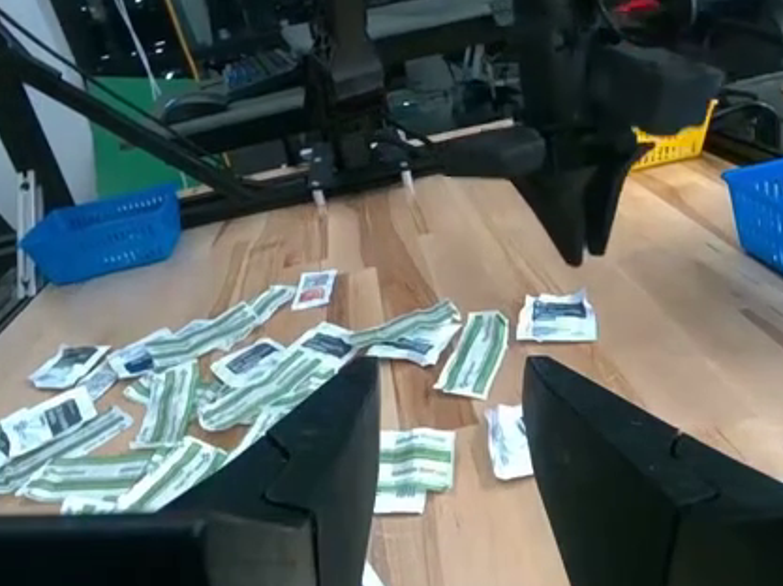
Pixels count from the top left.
Are the robot's fingers to the right of the green-striped bandage packet at (472,367)? (yes/no) -> No
If the gripper moves 0.43 meters straight forward, do its fingertips overshoot the position level with the green-striped bandage packet at (472,367)? (yes/no) -> Yes
Is a 0.6 meters forward movement of the gripper going to overshoot the green-and-white strip at (430,318) with the fingertips? (yes/no) -> Yes
